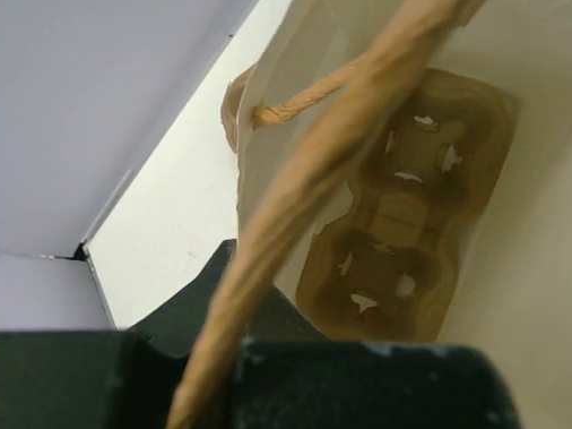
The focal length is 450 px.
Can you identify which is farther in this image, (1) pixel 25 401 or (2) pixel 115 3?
(2) pixel 115 3

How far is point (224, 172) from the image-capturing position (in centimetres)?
56.7

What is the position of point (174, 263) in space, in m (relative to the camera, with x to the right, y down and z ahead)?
(-0.152, 0.066, 0.600)

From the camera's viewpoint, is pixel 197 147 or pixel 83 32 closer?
pixel 83 32

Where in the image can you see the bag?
[563, 298]

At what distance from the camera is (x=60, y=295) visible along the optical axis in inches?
28.02

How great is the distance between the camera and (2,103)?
0.524 m

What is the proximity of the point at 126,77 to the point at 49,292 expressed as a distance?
37.1 centimetres

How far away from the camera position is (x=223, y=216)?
55.6cm

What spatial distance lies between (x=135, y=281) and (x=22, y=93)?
29.7 centimetres

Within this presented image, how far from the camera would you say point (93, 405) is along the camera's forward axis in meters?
0.031

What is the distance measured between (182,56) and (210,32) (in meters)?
0.052

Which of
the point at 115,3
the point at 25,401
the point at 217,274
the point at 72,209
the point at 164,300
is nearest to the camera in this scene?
the point at 25,401

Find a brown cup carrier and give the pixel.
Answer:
(406, 220)

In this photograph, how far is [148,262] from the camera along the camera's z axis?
635mm

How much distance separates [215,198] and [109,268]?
0.252m

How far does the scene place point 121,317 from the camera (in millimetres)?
655

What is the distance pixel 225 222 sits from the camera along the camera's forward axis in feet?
1.812

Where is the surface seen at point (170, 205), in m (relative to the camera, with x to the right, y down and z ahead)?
(-0.165, -0.013, 0.624)
